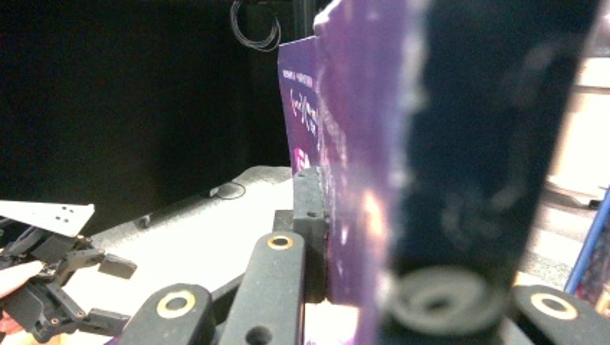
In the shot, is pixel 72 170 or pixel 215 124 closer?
pixel 72 170

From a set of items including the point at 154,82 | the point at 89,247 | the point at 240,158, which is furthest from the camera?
the point at 240,158

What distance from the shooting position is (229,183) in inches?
77.42

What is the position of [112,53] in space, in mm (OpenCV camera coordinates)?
(-693, -430, 1124)

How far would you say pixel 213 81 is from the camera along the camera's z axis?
1.43 metres

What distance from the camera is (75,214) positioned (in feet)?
1.03

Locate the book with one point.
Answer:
[353,166]

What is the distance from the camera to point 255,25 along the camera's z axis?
57.04 inches

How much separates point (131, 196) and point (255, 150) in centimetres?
68.1

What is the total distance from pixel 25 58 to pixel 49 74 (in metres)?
0.07

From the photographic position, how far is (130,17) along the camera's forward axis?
44.24 inches

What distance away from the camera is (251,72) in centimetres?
152.2

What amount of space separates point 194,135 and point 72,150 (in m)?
0.48

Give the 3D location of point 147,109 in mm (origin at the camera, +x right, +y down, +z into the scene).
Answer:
(-643, -256, 1278)

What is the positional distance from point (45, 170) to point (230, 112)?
2.528 feet

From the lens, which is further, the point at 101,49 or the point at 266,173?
the point at 266,173

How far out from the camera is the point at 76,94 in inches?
43.04

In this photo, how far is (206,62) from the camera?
137.2 centimetres
